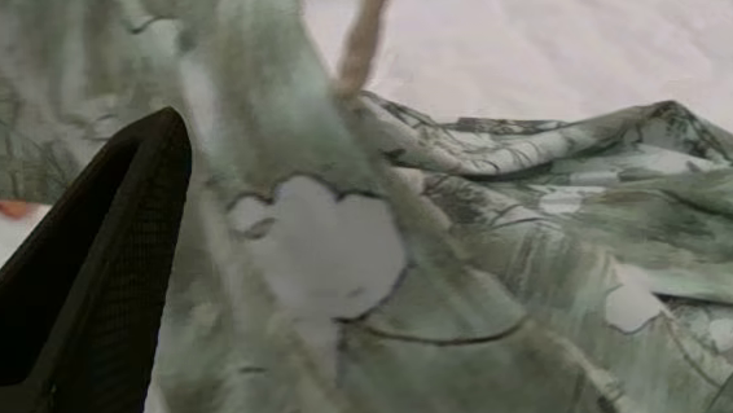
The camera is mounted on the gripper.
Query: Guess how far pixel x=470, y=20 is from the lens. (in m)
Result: 0.716
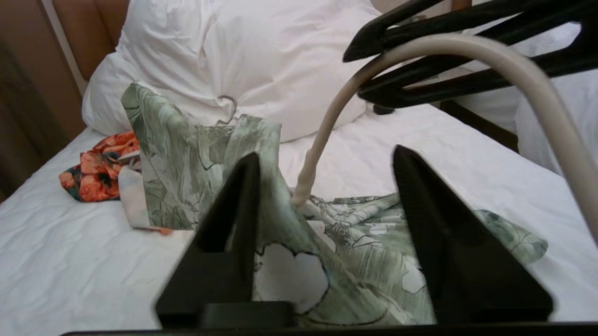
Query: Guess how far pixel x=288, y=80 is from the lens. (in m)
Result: 0.775
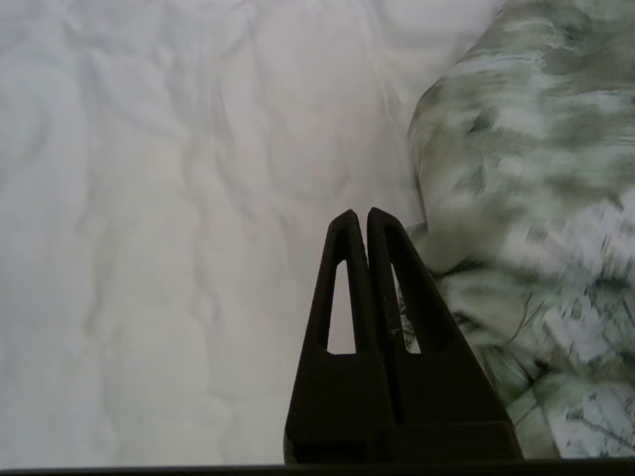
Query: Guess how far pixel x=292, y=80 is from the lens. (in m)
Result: 0.339
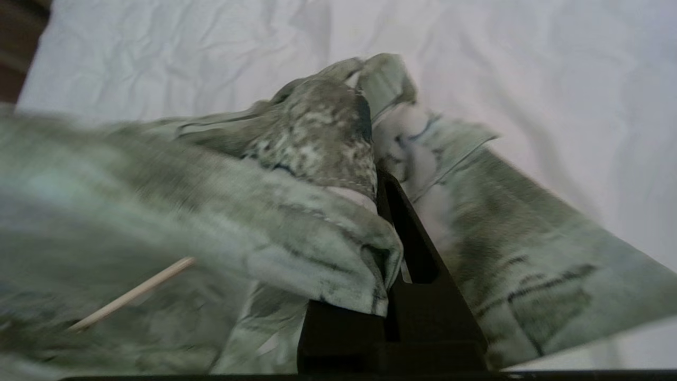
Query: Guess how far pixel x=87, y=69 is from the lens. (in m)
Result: 0.560
